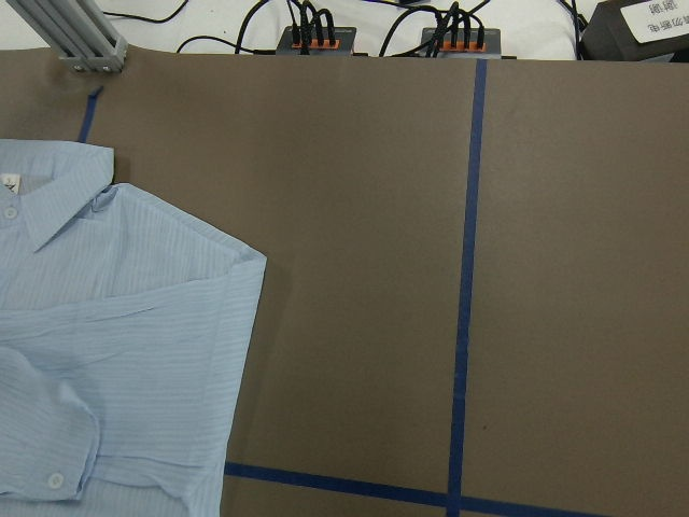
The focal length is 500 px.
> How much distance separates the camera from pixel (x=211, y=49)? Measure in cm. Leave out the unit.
66.1
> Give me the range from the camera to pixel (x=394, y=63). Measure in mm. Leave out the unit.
500
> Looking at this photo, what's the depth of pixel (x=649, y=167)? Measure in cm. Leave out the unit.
43.7
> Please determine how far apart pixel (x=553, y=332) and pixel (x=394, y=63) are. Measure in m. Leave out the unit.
0.298
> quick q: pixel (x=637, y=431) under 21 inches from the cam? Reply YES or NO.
YES
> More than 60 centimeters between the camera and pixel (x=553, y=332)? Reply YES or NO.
NO
